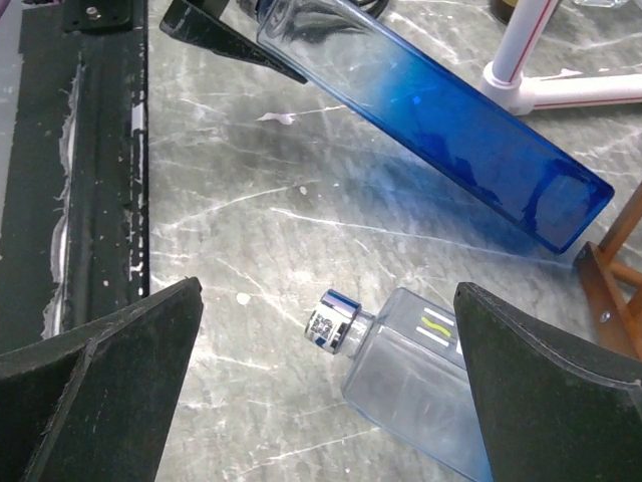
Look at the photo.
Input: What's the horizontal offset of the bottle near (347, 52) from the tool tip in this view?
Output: For the bottle near (347, 52): 0.9cm right.
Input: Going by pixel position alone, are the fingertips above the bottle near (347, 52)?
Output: No.
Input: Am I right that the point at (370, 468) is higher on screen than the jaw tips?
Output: No.
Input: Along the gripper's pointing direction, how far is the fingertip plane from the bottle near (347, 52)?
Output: 21.9cm from the fingertips.
